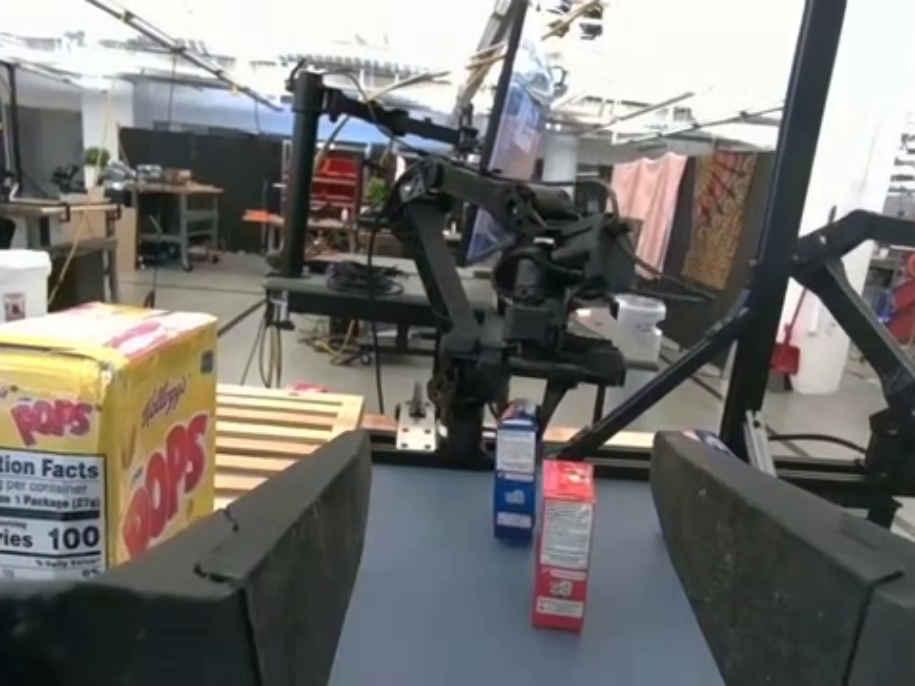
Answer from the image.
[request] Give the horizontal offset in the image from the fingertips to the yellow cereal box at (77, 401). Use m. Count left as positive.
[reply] +0.10
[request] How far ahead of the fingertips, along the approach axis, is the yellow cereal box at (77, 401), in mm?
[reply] 28
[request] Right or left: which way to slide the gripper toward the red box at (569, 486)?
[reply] right
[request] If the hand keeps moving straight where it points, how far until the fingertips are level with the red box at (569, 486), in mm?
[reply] 321
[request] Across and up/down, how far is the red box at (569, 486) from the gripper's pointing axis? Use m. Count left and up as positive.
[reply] (-0.08, -0.21)
